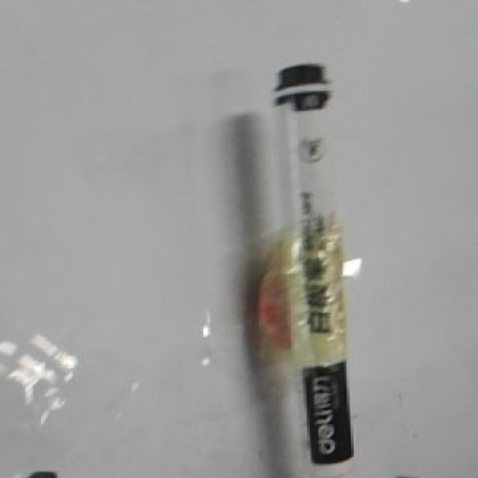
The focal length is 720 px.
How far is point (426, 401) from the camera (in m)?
0.272
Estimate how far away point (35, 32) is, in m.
0.180
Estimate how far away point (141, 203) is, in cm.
20.0
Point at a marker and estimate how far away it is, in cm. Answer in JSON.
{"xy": [301, 95], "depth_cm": 19.6}
